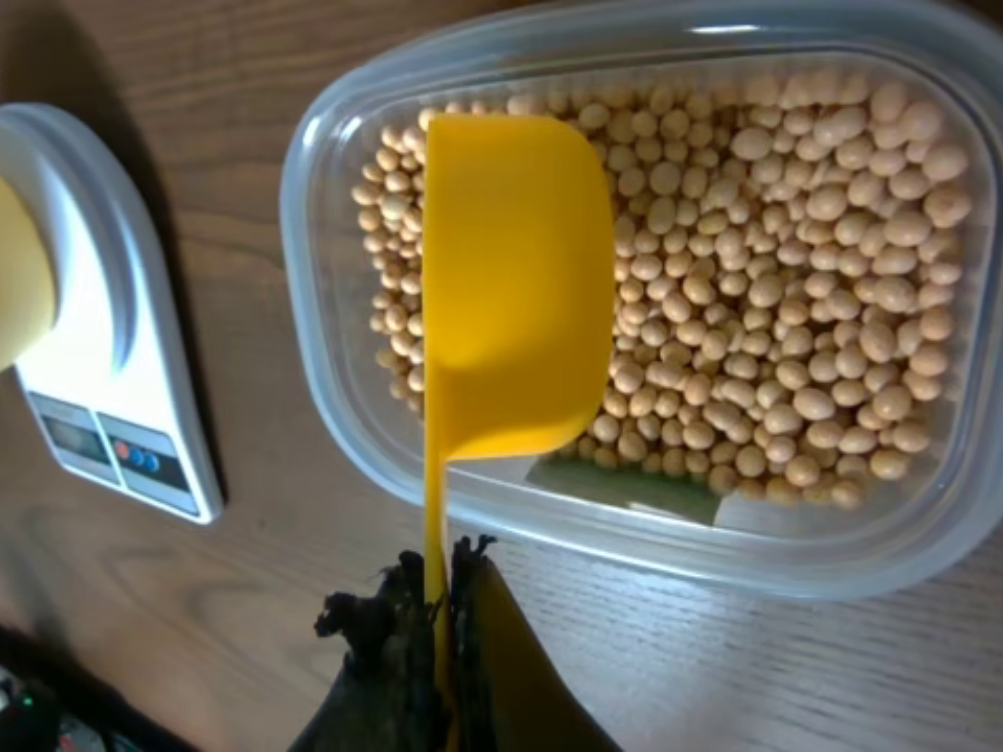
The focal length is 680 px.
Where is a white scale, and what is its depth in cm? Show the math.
Pixel: (105, 383)
Edges: (30, 104), (145, 502)
Size in the image = sqrt((145 - 30)^2 + (502 - 104)^2) = 414 px
True size ≈ 22.0 cm
Distance = focal length * true size / size in the image = 680 * 22.0 / 414 = 36.1 cm
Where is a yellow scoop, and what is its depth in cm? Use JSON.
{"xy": [519, 226], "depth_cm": 11.0}
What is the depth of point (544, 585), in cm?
27.4
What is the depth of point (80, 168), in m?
0.30
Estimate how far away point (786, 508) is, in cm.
15.0
